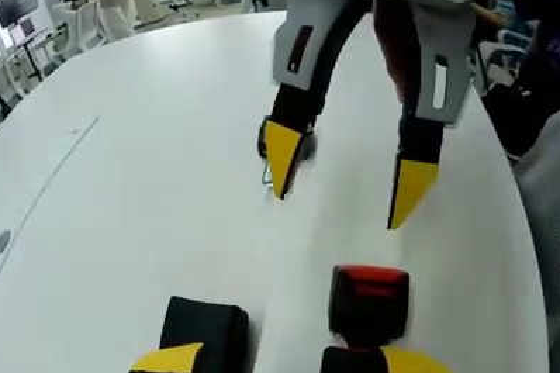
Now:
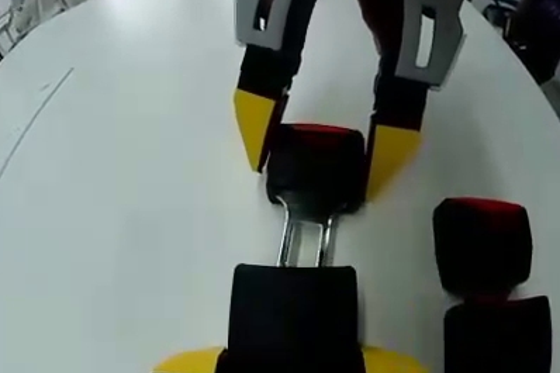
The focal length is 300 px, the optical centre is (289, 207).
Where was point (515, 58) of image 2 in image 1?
[489, 120]
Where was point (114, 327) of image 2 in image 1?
[105, 327]
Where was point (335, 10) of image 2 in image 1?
hidden
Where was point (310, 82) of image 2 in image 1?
hidden
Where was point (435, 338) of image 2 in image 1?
[313, 371]
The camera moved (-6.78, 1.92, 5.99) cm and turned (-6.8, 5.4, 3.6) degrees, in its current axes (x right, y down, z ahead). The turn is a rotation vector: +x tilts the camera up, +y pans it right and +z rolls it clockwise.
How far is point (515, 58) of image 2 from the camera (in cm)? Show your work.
In image 1: (489, 120)
Lens distortion: too large to triangulate
Depth ≈ 25.7 cm
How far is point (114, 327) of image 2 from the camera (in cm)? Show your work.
In image 1: (105, 327)
Lens distortion: too large to triangulate
Depth ≈ 13.6 cm
